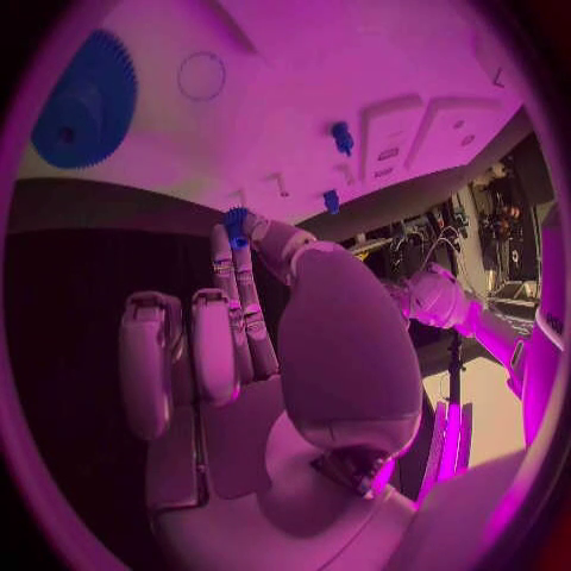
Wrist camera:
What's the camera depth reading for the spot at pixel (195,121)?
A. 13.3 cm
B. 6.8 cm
B
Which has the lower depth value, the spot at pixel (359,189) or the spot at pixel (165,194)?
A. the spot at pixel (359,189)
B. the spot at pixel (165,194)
B
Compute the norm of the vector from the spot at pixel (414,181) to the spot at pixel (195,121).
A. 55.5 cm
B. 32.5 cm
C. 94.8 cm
B
